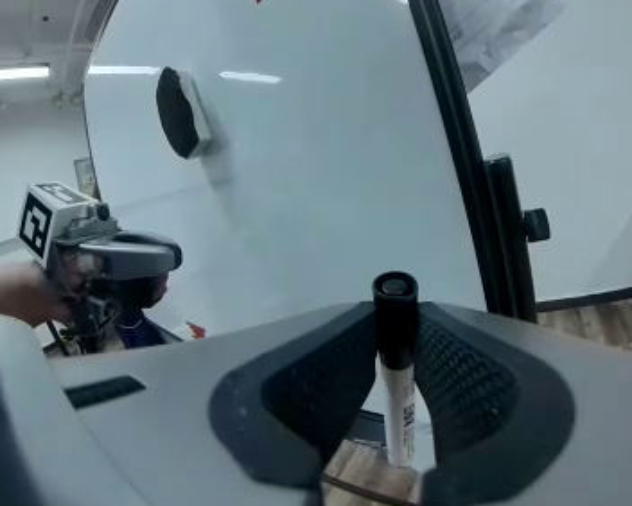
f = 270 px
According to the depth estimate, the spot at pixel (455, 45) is 6.0 inches from the camera.
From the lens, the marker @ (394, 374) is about 4.7 inches away.
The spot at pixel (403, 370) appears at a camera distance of 4.7 inches.
